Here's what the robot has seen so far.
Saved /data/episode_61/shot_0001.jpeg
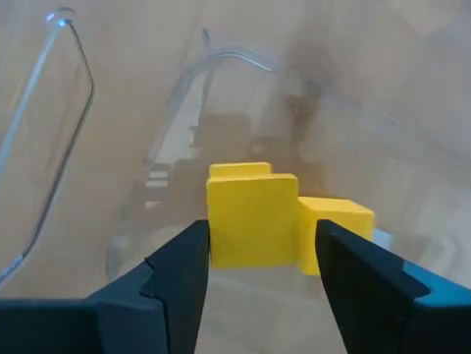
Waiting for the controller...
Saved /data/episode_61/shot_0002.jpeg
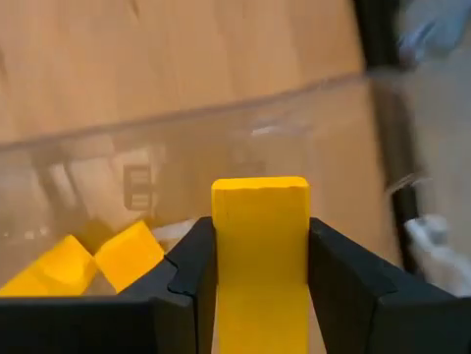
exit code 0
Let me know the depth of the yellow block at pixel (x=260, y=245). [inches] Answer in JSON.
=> {"estimate_in": 3.7}
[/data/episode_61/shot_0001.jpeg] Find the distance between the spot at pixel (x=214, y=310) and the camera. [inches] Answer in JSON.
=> {"estimate_in": 7.2}
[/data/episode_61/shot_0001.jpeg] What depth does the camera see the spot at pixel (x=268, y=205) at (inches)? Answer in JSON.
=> {"estimate_in": 4.7}
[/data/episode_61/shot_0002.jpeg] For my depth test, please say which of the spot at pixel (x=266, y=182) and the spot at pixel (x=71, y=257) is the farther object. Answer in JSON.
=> {"estimate": "spot at pixel (x=71, y=257)"}
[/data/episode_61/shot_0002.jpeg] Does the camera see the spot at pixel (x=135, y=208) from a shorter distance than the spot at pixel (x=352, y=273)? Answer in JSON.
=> {"estimate": false}
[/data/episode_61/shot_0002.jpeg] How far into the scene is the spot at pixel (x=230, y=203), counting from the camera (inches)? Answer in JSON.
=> {"estimate_in": 3.7}
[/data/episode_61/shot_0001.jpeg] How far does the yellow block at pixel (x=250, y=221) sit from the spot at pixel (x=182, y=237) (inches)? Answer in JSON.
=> {"estimate_in": 1.5}
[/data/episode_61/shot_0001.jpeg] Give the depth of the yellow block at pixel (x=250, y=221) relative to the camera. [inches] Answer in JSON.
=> {"estimate_in": 4.7}
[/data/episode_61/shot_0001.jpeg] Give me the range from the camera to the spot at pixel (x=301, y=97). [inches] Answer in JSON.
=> {"estimate_in": 6.8}
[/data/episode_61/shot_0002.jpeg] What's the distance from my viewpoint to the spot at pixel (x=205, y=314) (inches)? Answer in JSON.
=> {"estimate_in": 3.1}
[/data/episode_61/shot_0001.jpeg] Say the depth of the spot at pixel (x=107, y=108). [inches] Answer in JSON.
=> {"estimate_in": 6.5}
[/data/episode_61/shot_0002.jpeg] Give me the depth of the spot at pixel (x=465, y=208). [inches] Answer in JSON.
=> {"estimate_in": 11.0}
